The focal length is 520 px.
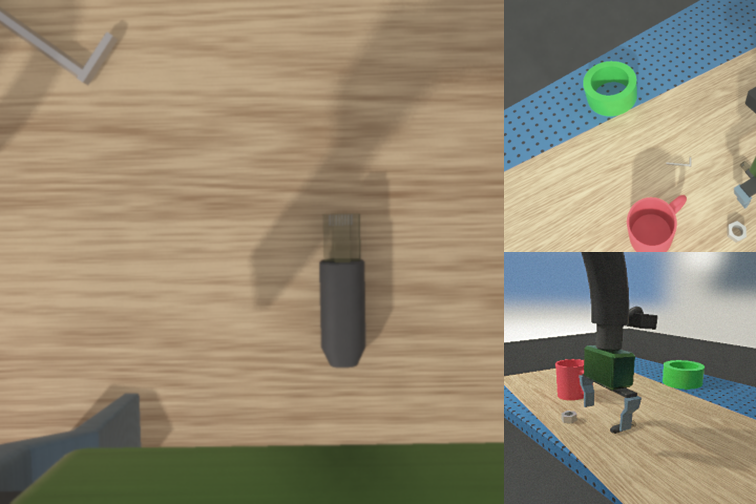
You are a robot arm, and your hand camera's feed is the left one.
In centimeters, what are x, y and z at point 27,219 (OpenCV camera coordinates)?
(-7.2, -1.0, 18.4)

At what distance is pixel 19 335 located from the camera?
18.9cm

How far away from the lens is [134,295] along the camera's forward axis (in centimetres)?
18.2

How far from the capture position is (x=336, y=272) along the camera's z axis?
161mm

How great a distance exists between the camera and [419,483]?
66mm

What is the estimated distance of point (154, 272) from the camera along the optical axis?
0.591 ft

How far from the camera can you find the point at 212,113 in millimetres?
172

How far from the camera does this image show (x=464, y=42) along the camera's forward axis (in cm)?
15.9

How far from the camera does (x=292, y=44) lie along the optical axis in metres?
0.166

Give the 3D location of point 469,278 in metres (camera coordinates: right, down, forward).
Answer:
(0.073, 0.009, 0.167)

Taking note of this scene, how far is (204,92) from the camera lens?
0.562 feet

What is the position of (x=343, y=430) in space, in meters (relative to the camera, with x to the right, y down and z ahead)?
(0.031, 0.062, 0.178)
